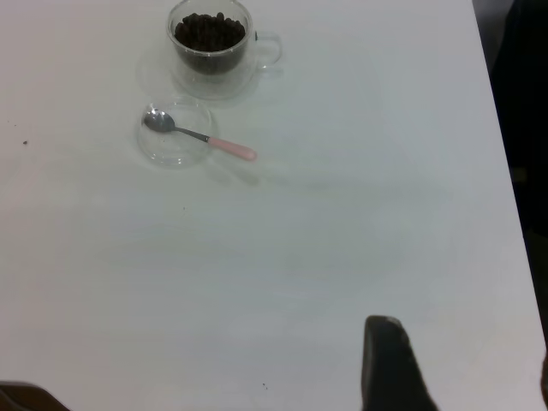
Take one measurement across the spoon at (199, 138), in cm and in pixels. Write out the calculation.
True size ~ 12.8 cm
Endpoints: (144, 115), (251, 160)
Apparent size = sqrt((251 - 144)**2 + (160 - 115)**2) = 116 px
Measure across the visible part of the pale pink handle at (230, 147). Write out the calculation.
True size ~ 5.3 cm
Endpoints: (208, 140), (255, 156)
Apparent size = sqrt((255 - 208)**2 + (156 - 140)**2) = 50 px
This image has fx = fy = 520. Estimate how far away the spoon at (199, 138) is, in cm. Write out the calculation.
Distance from the camera = focal length * true size / apparent size = 520 * 12.8 / 116 = 57.4 cm
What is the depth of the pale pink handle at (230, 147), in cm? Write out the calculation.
Distance from the camera = focal length * true size / apparent size = 520 * 5.3 / 50 = 55.1 cm
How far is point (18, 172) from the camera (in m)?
0.52
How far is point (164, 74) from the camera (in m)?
0.59
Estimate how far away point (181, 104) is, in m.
0.57
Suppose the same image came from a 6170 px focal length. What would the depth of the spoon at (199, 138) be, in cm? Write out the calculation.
Distance from the camera = focal length * true size / apparent size = 6170 * 12.8 / 116 = 680.8 cm
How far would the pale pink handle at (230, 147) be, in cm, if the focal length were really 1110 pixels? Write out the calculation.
Distance from the camera = focal length * true size / apparent size = 1110 * 5.3 / 50 = 117.7 cm
